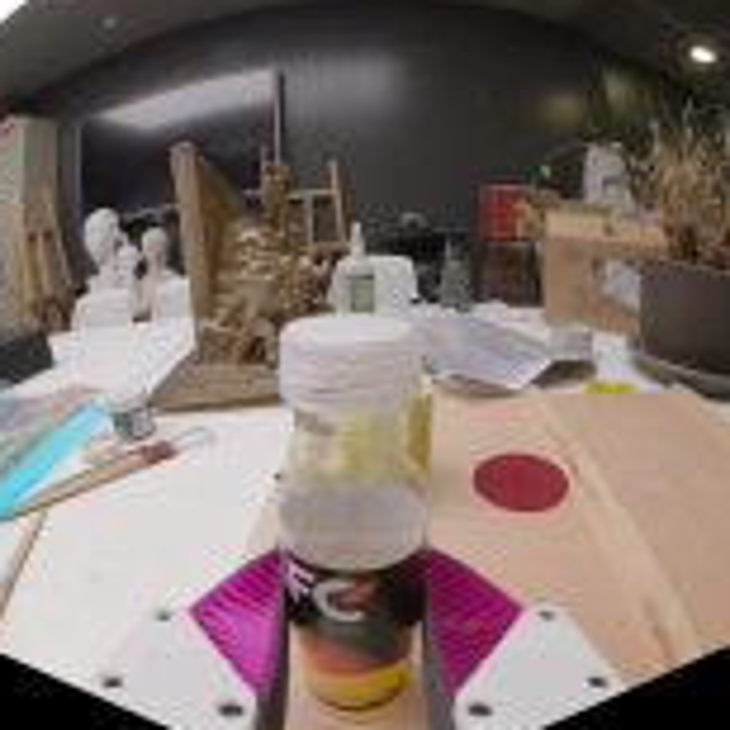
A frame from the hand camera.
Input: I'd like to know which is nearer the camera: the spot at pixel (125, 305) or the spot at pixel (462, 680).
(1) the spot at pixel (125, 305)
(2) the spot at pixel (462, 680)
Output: (2)
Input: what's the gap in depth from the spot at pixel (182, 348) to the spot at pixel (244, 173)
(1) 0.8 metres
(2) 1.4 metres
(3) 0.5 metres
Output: (2)
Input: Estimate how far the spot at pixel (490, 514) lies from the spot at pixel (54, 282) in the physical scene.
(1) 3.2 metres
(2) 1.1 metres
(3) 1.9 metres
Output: (1)
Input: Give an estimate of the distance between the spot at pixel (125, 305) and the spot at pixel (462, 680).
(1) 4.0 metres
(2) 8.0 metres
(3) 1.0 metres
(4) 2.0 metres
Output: (4)
